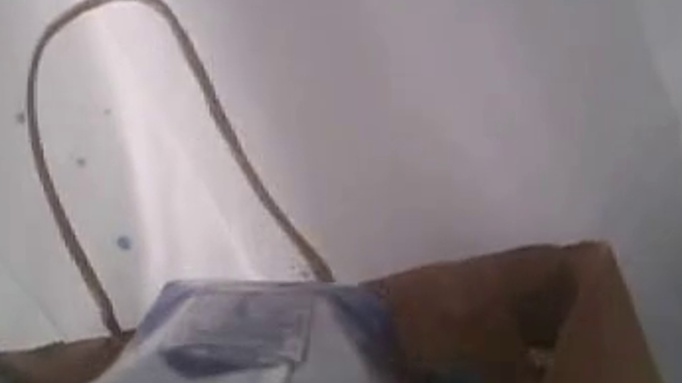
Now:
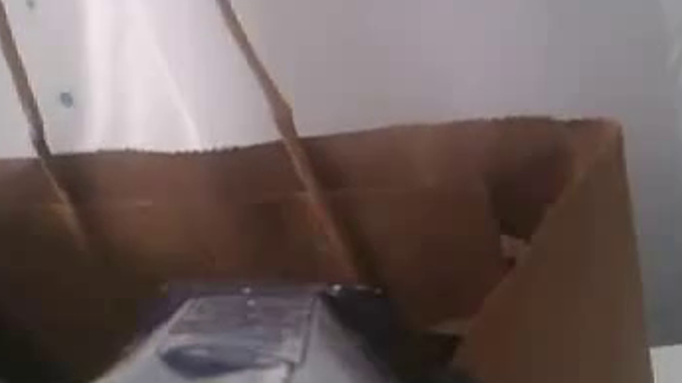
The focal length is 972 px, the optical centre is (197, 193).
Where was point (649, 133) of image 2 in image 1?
[677, 208]
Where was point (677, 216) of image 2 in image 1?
out of view
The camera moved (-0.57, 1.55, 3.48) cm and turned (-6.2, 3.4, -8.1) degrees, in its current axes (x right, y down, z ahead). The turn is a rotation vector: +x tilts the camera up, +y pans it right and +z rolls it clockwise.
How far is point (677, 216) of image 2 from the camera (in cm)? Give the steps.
Same point in image 1: out of view, so can't triangulate
Depth ≈ 51.9 cm
